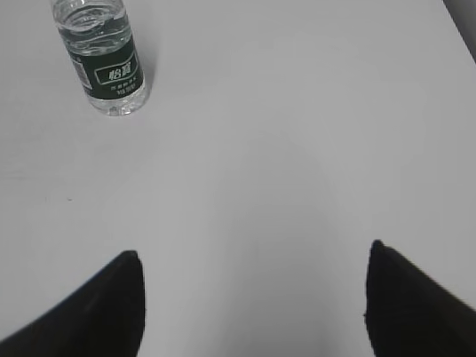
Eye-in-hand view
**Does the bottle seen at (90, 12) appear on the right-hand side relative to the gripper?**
No

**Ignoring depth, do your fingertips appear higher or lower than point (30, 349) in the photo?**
Higher

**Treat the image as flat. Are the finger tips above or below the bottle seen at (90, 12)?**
Below

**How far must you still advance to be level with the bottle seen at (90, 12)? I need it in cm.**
29.1 cm

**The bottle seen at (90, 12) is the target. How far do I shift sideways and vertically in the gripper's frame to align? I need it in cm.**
13.1 cm left; 5.0 cm up

